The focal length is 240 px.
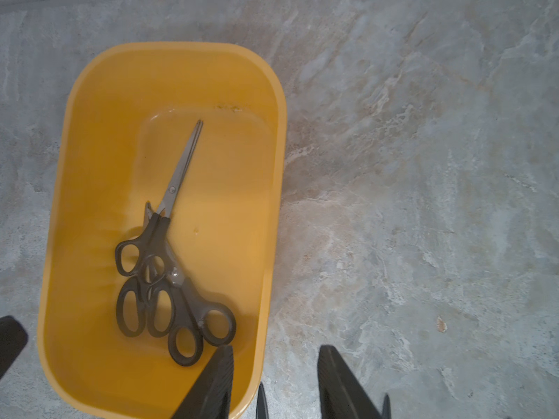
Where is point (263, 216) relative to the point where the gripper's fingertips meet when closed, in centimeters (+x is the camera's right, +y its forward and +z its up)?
(-1.4, 12.9, 4.9)

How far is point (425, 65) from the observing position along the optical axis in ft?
0.723

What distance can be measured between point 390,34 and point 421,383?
290 mm

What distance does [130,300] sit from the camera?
225 mm

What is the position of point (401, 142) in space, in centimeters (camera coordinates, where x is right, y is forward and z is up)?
(10.9, 21.6, 5.6)

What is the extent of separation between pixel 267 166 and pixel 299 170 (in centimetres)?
3.1

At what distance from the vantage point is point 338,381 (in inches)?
2.75

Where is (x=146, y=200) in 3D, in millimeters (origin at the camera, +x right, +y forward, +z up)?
(-134, 235, 8)

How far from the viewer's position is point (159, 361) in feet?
0.697

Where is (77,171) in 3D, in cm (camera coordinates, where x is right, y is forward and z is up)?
(-16.6, 19.1, 2.9)

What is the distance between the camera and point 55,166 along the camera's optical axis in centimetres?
25.7

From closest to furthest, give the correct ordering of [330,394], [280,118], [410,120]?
[330,394] < [280,118] < [410,120]

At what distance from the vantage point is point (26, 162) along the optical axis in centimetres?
26.2

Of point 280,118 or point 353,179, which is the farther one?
point 353,179

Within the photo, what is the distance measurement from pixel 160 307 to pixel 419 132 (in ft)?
0.936

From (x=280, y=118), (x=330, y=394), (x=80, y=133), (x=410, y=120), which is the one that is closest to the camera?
(x=330, y=394)

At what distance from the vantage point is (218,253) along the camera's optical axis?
22.2cm

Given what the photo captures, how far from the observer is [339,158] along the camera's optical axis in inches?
8.69

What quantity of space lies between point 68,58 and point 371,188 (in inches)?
13.88

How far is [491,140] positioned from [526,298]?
0.125 meters

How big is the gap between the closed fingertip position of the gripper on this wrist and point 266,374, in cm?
14.4

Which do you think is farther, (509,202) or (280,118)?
(509,202)

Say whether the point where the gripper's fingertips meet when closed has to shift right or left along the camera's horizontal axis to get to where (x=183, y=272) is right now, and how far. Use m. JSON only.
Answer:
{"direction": "left", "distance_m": 0.092}

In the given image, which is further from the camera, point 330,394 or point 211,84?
point 211,84

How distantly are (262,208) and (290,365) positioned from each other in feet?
0.446

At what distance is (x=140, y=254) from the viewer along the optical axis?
226mm

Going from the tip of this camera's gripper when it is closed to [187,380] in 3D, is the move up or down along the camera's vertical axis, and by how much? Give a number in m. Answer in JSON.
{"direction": "down", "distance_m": 0.086}
